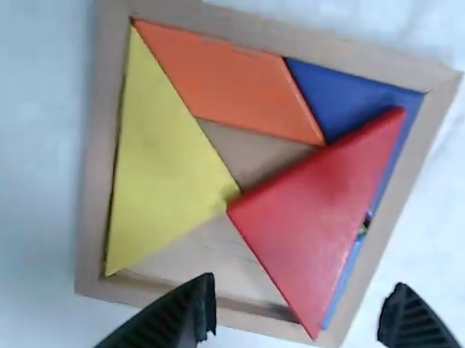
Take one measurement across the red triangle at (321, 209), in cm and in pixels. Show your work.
Real size ≈ 4.3 cm
Edges: (259, 184), (361, 225)
Size in pixels = √((361 - 259)² + (225 - 184)²) = 110 px
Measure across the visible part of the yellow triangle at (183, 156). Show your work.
Real size ≈ 3.9 cm
Edges: (117, 150), (222, 161)
Size in pixels = √((222 - 117)² + (161 - 150)²) = 106 px
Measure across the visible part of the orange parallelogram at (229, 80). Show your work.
Real size ≈ 2.6 cm
Edges: (218, 122), (239, 48)
Size in pixels = √((239 - 218)² + (122 - 48)²) = 77 px
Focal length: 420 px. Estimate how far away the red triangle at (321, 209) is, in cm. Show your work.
Depth = focal length × real size / size in pixels = 420 × 4.3 / 110 = 16.4 cm
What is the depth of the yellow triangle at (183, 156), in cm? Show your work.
Depth = focal length × real size / size in pixels = 420 × 3.9 / 106 = 15.5 cm
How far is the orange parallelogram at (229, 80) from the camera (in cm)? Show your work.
Depth = focal length × real size / size in pixels = 420 × 2.6 / 77 = 14.2 cm
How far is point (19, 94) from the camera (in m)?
0.16
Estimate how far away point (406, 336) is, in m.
0.10
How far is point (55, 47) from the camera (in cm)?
15.3
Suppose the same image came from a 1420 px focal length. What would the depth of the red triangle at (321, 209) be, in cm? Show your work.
Depth = focal length × real size / size in pixels = 1420 × 4.3 / 110 = 55.5 cm
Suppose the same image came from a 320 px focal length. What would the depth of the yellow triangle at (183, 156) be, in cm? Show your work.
Depth = focal length × real size / size in pixels = 320 × 3.9 / 106 = 11.8 cm
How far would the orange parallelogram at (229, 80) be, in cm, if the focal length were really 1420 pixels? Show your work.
Depth = focal length × real size / size in pixels = 1420 × 2.6 / 77 = 47.9 cm
